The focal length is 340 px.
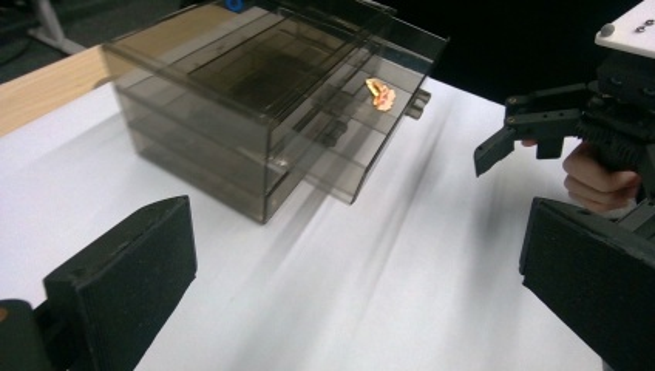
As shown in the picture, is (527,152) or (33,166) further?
(527,152)

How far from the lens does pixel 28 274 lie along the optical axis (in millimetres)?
217

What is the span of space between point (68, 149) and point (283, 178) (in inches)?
7.52

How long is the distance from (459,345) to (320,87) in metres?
0.210

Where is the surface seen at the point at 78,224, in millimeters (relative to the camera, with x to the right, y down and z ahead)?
(-183, 29, 244)

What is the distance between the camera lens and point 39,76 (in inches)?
14.56

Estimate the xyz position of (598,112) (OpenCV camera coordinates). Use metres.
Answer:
(0.191, -0.052, 0.234)

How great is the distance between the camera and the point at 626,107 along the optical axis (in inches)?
8.94

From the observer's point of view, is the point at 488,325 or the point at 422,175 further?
the point at 422,175

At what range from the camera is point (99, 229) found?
0.801 ft

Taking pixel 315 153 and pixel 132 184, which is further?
pixel 132 184

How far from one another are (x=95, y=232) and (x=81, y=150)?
89 millimetres

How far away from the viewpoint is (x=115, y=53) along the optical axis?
0.708 ft

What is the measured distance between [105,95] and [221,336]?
0.271 meters

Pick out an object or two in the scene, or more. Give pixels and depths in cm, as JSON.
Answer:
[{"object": "box", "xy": [232, 99], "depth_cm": 20.1}]

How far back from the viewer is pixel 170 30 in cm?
25.0

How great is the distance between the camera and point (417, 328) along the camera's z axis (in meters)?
0.242

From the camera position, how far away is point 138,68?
21.3 centimetres
